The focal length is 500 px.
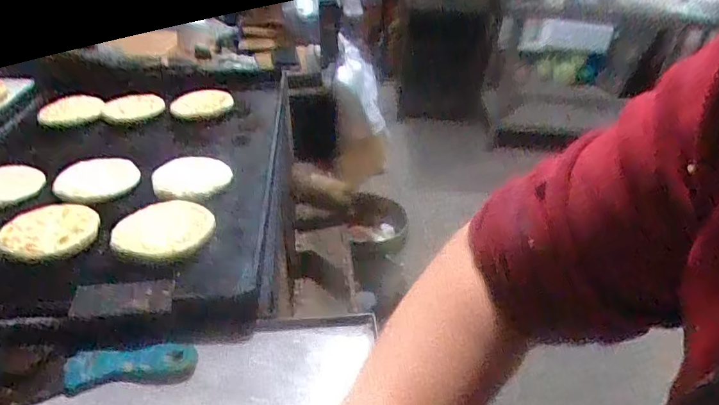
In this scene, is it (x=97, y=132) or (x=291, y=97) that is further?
(x=291, y=97)

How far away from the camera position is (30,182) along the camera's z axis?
72.0cm

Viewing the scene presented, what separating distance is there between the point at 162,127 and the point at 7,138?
270 millimetres

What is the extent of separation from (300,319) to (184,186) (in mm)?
271

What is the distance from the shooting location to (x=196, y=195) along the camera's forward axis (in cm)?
69.5

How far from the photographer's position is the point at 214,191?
0.687 metres

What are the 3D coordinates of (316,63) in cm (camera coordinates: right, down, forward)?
(-7.8, -25.5, 92.0)

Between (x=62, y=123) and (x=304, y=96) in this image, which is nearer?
(x=62, y=123)

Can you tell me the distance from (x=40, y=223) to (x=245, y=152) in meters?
0.382

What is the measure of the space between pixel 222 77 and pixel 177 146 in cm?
25.6

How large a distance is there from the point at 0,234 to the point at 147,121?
0.336 meters

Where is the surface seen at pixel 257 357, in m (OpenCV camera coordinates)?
(-0.153, 0.234, 0.754)

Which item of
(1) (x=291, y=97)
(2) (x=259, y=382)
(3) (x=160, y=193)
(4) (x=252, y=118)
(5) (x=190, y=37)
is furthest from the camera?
(5) (x=190, y=37)

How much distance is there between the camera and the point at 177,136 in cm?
90.8

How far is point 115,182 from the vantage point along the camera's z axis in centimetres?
70.6

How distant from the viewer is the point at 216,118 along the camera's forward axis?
0.861m

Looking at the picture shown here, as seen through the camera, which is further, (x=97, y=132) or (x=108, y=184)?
(x=97, y=132)

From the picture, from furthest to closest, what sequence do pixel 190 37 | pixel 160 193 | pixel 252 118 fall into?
pixel 190 37, pixel 252 118, pixel 160 193

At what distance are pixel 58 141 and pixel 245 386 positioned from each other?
560 mm

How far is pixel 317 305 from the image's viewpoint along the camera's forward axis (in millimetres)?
788

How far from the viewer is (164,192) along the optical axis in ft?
2.243

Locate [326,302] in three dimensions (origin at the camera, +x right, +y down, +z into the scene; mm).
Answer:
(-52, 157, 783)

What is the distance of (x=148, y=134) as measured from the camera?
90.8 centimetres
